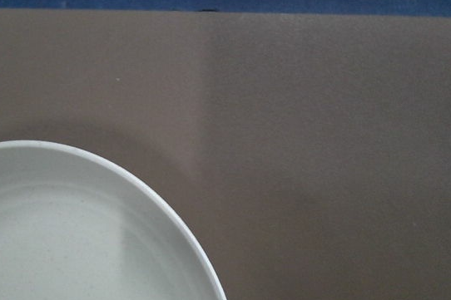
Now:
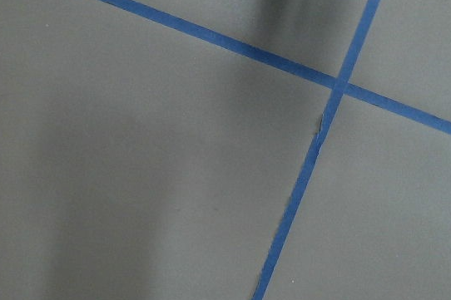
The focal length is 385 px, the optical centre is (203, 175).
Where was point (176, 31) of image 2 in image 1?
[340, 17]
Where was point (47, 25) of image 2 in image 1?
[119, 79]
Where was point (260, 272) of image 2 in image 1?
out of view
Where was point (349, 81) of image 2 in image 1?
out of view
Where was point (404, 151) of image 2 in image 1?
out of view
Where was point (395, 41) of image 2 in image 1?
out of view
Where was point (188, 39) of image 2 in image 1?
[366, 24]
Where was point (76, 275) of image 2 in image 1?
out of view
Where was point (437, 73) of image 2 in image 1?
out of view
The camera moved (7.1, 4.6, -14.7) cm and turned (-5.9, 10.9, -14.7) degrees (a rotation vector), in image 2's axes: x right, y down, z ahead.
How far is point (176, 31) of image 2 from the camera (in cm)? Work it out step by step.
Match in image 1: (340, 17)
Lens distortion: small
With the camera's turn undone = (340, 17) rotated by (5.9, -10.9, 14.7) degrees = (306, 11)
Parallax in x = 306 - 176 = 130 px
Pixels from centre = 306 - 203 = 103 px
Depth = (focal length · move right - pixels from centre · move ahead) / parallax = (385 · 7.1 - 103 · (-14.7)) / 130 = (2733.5 - (-1514.1)) / 130 = 4247.6 / 130 = 32.7 cm
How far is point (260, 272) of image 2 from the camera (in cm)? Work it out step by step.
Match in image 1: out of view, so can't triangulate
Estimated depth ≈ 34.3 cm
